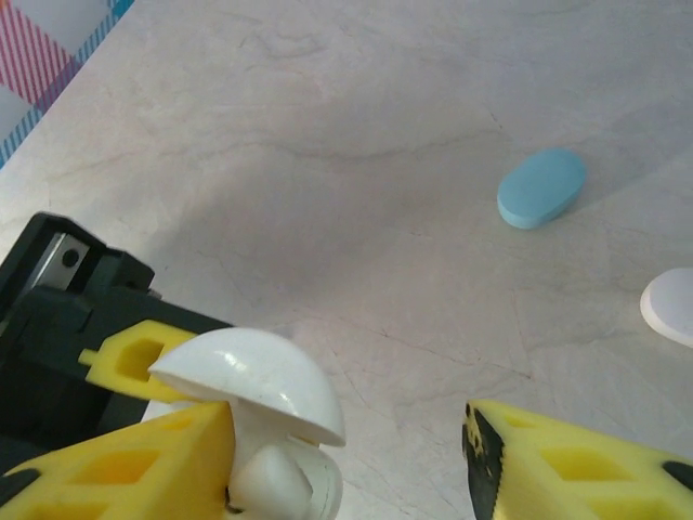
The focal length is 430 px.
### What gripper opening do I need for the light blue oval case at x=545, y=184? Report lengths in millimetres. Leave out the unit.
43

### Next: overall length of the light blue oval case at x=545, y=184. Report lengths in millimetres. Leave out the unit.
63

